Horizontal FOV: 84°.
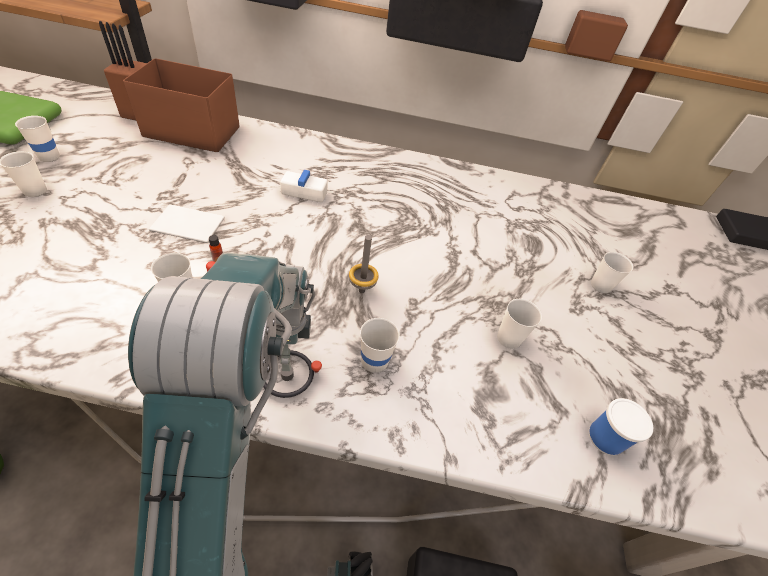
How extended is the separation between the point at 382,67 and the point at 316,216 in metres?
0.86

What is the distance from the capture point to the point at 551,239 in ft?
4.22

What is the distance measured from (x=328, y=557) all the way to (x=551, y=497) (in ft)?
2.85

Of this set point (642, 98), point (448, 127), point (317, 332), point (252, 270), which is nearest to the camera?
point (252, 270)

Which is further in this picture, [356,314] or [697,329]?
[697,329]

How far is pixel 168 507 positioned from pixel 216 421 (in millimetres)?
75

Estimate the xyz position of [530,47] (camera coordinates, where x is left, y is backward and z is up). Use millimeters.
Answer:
(-539, -1572, 884)

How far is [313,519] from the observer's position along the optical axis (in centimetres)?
138.9

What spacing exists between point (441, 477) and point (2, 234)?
1.18m

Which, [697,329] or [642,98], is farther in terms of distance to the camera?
[642,98]

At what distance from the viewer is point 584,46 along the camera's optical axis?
1.48 meters

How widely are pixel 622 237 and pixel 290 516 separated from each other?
4.533ft

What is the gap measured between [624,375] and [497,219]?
568 mm

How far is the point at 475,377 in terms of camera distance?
94.1 centimetres

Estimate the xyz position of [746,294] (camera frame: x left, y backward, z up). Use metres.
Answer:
(-1.040, -1.228, -0.019)

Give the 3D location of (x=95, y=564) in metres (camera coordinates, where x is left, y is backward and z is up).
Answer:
(0.855, -1.268, -0.819)

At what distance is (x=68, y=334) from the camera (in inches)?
35.16

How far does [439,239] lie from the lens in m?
1.23

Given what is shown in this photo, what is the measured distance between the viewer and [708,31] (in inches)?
57.28

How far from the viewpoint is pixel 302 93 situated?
185.9 centimetres

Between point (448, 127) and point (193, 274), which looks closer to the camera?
point (193, 274)

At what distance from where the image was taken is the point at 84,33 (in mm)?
1918

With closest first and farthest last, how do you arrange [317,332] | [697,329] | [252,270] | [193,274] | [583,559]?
[252,270] < [317,332] < [193,274] < [697,329] < [583,559]
